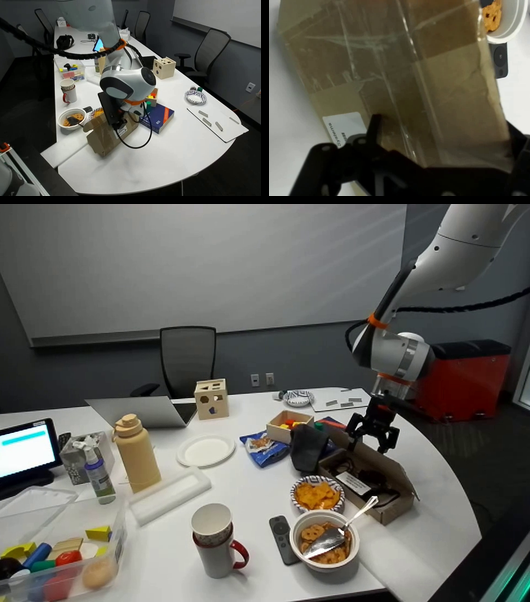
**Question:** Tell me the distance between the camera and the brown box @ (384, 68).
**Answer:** 13.0 centimeters

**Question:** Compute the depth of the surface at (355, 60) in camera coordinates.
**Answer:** 14.1 centimeters

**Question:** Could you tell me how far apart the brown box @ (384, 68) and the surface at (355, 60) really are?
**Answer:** 2.5 centimeters

